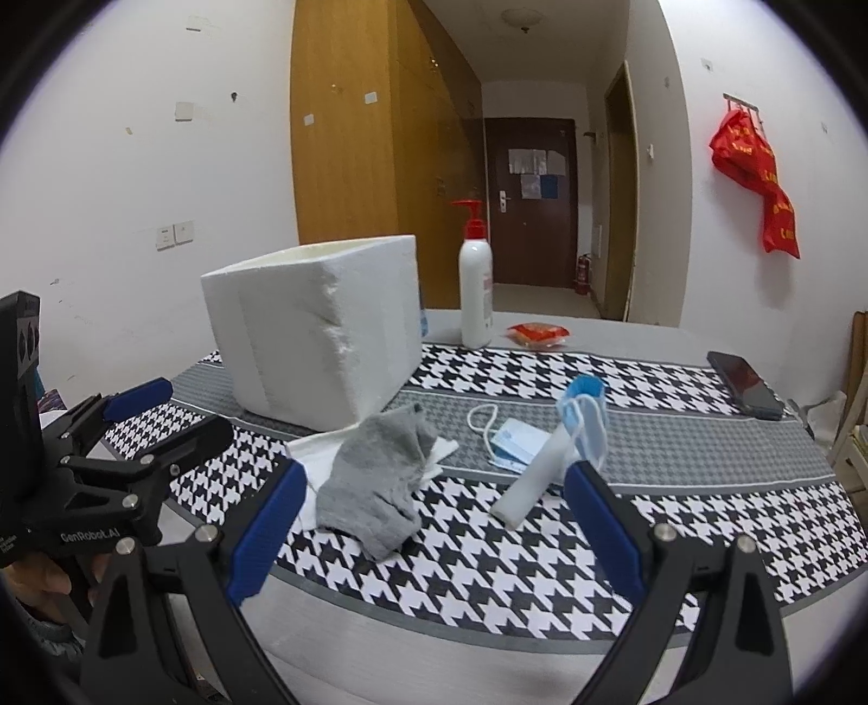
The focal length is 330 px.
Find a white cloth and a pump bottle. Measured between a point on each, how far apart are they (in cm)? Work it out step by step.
White cloth: at (311, 453), depth ~ 26.0 cm
Pump bottle: at (475, 287), depth ~ 41.6 cm
Gap across the image ~ 23.4 cm
Depth gap = 41.6 - 26.0 = 15.6 cm
Straight-line distance = sqrt(gap across the image**2 + depth gap**2) = sqrt(23.4**2 + 15.6**2) = 28.1 cm
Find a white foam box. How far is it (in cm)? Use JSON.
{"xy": [320, 337], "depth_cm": 24.8}
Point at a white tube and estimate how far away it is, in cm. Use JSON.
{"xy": [528, 482], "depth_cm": 22.2}
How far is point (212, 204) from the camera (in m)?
1.014
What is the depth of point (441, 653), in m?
0.125
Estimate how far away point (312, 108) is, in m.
1.213
